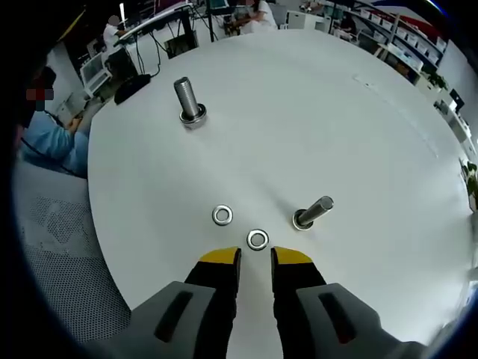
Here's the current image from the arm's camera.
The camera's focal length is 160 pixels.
Q: Planning a pinch grasp on the small metal washer at x=256, y=232: how wide is it? (Unit: mm) No need to be exact. Write numbers in words.
A: nineteen millimetres
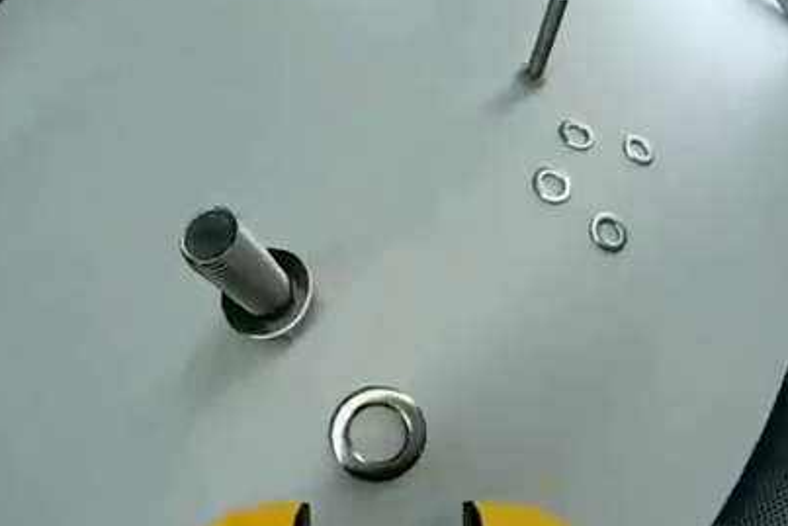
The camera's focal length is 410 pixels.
Q: Planning a pinch grasp on the washer at x=376, y=470: how wide is it? (Unit: mm) No need to be exact. Write numbers in words.
A: thirty-seven millimetres
